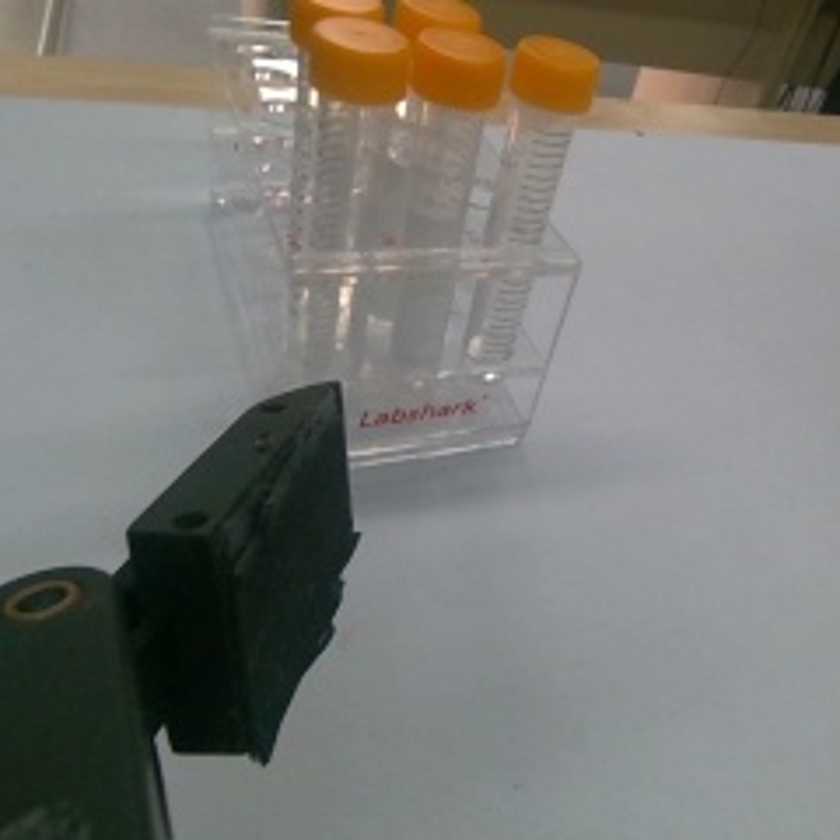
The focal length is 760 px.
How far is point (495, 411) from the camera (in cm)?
24.2
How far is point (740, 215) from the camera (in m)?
0.43
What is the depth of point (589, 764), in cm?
18.4
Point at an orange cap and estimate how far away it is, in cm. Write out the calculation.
Location: (554, 78)
Edge pixels: (516, 65), (594, 84)
Apparent span = sqrt((594 - 516)^2 + (84 - 65)^2) = 80 px
True span ≈ 1.9 cm
Distance from the camera = focal length * true span / apparent span = 760 * 1.9 / 80 = 18.1 cm
